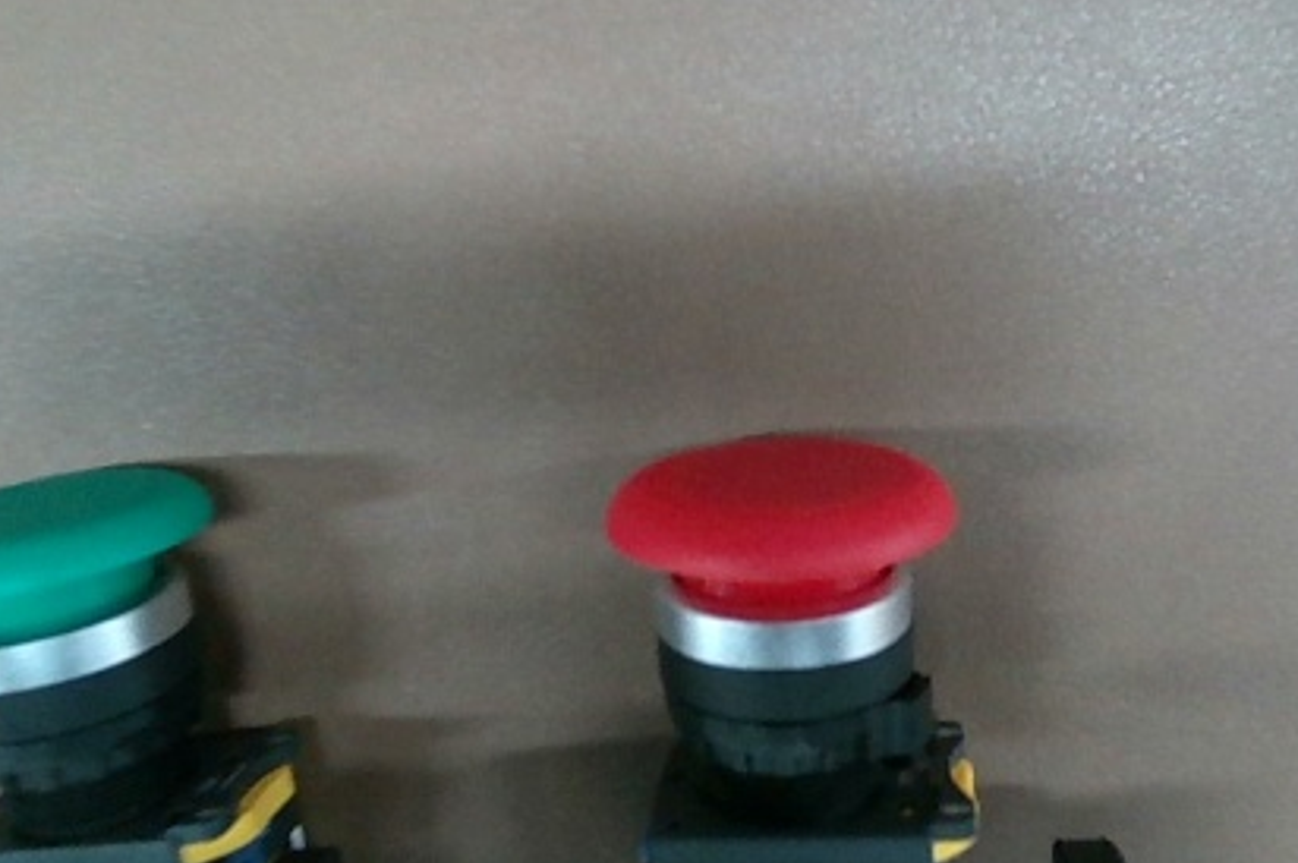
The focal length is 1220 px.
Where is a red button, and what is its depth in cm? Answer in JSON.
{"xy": [767, 527], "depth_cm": 13.5}
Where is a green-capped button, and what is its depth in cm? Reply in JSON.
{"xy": [39, 559], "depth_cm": 14.1}
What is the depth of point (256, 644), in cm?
16.9
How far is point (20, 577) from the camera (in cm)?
13.9
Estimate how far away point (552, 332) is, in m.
0.158
